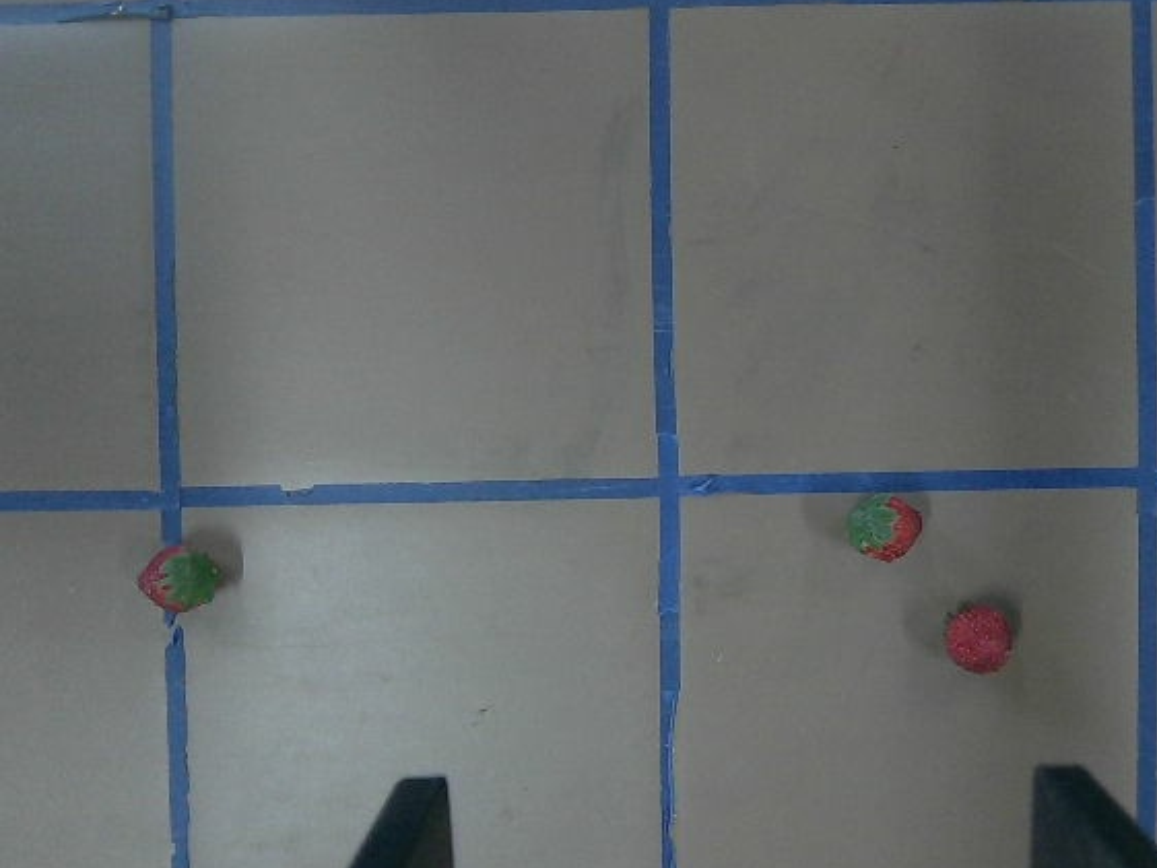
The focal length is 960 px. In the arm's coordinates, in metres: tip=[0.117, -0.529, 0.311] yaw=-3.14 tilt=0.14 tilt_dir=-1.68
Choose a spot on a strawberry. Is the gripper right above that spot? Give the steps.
Strawberry: pixel (180, 580)
Where the gripper would land: (686, 592)
Gap right in the picture ≈ -0.232 m
Gap up in the picture ≈ 0.013 m
Picture right, in the arm's axes = (cos(yaw), sin(yaw)) = (cos(-3.14), sin(-3.14)) = (-1.000, -0.002)
Picture up, in the arm's axes = (-sin(yaw), cos(yaw)) = (0.002, -1.000)
Move = gap right · picture right + gap up · picture up = -0.232 · (-1.000, -0.002) + 0.013 · (0.002, -1.000) = (0.232, -0.013) m
New position = tip + move = (0.117, -0.529) + (0.232, -0.013) = (0.349, -0.542) m
Distance to move = √(0.232² + (-0.013)²) = 0.232 m
Lined up (within 0.02 m)? 0.232 ≥ 0.02, so no
